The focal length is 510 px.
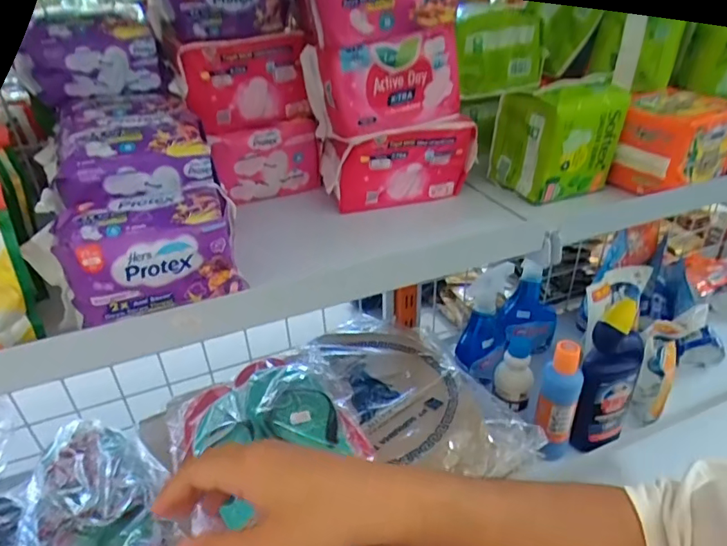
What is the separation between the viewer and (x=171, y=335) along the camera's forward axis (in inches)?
14.16

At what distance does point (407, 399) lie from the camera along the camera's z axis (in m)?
0.622

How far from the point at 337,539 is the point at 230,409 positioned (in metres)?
0.348

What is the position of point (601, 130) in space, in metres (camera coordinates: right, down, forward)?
(0.225, -0.135, 0.479)

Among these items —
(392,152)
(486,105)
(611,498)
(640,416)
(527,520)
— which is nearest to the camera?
(527,520)

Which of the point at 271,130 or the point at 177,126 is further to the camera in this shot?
the point at 271,130

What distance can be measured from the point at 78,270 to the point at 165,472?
348 millimetres

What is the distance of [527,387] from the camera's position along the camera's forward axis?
2.420 ft

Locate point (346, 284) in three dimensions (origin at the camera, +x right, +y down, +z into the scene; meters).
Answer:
(-0.019, 0.013, 0.572)

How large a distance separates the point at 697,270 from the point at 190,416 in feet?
3.353

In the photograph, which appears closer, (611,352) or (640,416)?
(611,352)

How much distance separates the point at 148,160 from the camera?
0.353 meters

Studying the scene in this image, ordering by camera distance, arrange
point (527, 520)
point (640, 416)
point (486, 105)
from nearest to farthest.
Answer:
point (527, 520)
point (486, 105)
point (640, 416)

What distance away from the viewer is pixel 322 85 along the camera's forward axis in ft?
1.556

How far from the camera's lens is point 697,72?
0.567 m

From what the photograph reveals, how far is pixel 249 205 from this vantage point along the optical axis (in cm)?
53.9

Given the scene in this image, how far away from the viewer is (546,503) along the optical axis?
31.5cm

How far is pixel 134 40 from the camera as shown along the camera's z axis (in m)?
0.457

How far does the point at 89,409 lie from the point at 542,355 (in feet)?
2.412

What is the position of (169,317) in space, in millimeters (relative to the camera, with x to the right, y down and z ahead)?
(-134, 30, 350)

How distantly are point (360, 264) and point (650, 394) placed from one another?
19.39 inches

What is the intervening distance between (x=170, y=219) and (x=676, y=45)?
56.3 centimetres
